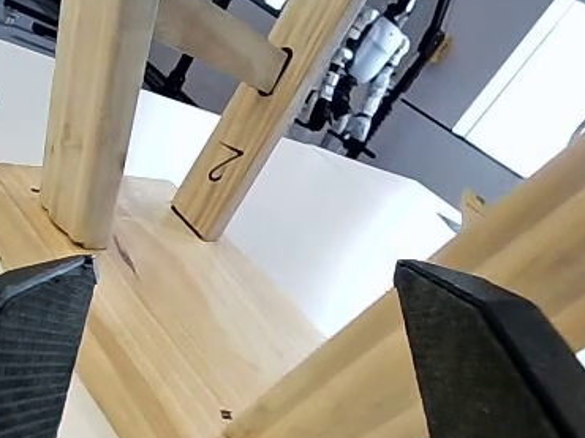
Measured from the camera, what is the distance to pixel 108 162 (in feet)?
0.673

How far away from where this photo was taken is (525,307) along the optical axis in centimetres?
7.3

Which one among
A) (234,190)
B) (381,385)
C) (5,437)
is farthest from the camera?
(234,190)

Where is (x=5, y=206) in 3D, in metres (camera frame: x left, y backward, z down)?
(0.134, -0.216, -0.006)

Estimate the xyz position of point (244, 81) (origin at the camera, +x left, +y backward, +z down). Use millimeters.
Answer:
(27, -264, -76)

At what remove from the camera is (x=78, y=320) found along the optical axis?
89 millimetres

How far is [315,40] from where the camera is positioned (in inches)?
10.69

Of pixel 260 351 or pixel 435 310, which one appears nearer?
pixel 435 310

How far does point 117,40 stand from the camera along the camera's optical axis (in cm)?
18.1

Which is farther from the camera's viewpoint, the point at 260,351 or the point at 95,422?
the point at 260,351

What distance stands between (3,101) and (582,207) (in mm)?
368

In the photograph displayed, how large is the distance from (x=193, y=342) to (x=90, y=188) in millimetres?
83

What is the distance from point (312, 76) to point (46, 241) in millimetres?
168

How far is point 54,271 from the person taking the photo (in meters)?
0.080

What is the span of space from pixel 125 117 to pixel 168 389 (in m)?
0.112

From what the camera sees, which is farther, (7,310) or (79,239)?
(79,239)

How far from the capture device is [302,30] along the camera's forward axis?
0.895 feet

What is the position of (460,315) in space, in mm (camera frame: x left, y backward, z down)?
(-26, -76, 15)

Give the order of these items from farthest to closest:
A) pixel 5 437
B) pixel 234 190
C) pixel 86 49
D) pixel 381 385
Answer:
pixel 234 190 > pixel 86 49 > pixel 381 385 > pixel 5 437

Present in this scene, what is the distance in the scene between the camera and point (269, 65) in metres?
0.267

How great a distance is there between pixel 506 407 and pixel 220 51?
0.213 m

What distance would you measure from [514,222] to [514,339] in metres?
0.073

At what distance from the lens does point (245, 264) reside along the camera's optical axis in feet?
1.039
